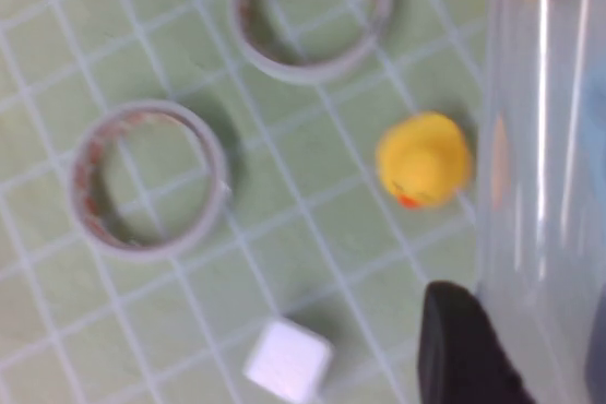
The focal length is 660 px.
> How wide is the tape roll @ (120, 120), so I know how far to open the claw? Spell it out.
Four inches.
